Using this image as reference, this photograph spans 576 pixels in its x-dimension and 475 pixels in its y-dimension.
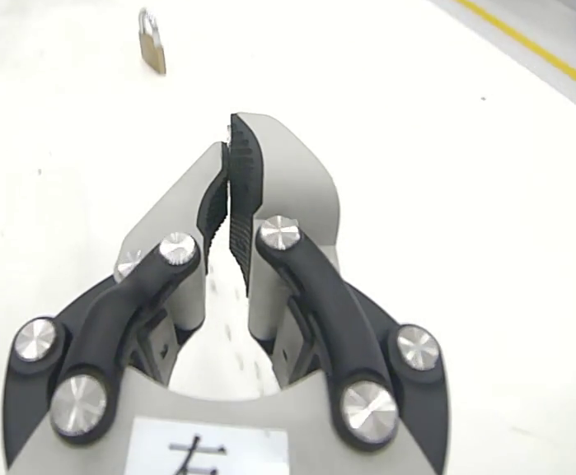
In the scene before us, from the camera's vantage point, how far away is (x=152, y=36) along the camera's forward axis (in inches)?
13.80

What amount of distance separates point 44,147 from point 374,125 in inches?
11.74

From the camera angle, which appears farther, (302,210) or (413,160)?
(413,160)

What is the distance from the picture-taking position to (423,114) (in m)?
0.384

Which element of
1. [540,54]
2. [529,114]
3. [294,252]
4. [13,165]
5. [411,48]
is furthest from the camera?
[540,54]

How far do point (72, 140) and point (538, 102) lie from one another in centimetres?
45.7

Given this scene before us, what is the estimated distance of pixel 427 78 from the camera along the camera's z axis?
1.381ft

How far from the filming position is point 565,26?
2356 millimetres

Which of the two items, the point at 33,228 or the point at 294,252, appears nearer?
the point at 294,252

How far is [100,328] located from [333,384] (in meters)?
0.041

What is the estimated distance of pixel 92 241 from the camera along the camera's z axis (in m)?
0.262

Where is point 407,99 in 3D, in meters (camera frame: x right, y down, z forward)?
(0.120, -0.134, 0.394)

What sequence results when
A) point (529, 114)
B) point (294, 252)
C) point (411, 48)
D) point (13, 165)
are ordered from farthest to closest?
point (411, 48) > point (529, 114) > point (13, 165) > point (294, 252)

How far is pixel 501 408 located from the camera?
0.815 ft

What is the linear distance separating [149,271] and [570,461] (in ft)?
0.830

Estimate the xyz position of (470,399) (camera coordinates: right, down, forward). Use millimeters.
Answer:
(96, 85, 248)

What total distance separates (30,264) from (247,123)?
217 mm

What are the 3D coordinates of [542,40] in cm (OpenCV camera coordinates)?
(142.5, -107.2, 222.0)

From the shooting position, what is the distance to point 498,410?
0.248m

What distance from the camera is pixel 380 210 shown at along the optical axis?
311 millimetres

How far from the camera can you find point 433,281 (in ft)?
0.935

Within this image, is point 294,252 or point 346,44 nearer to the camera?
point 294,252

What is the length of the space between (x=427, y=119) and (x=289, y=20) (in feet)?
0.716
